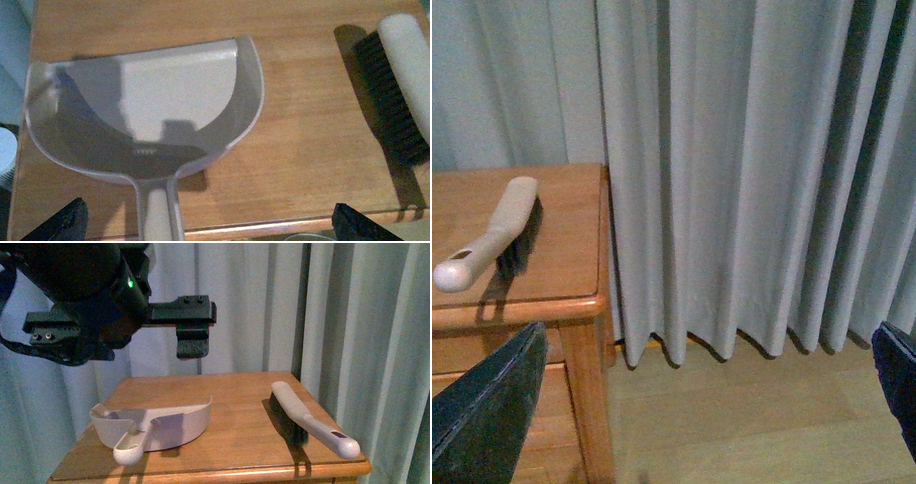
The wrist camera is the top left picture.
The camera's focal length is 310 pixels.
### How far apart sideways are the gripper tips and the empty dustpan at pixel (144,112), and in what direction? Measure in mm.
48 millimeters left.

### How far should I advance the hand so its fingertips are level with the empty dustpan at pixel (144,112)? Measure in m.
0.227 meters.

